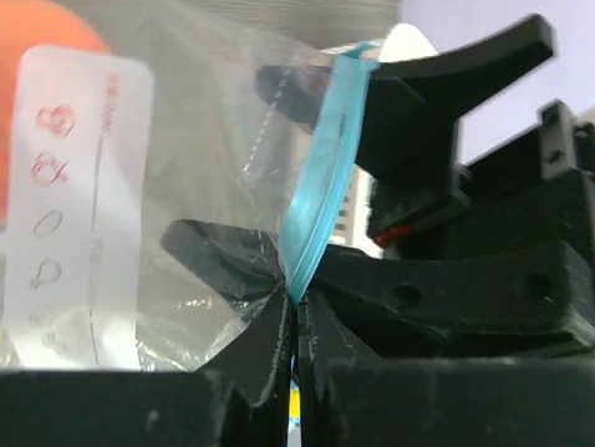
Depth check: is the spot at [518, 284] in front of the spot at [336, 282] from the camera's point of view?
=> yes
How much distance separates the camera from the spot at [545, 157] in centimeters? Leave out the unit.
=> 16.3
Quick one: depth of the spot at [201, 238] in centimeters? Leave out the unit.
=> 15.6
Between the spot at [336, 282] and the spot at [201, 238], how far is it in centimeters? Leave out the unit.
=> 4.7
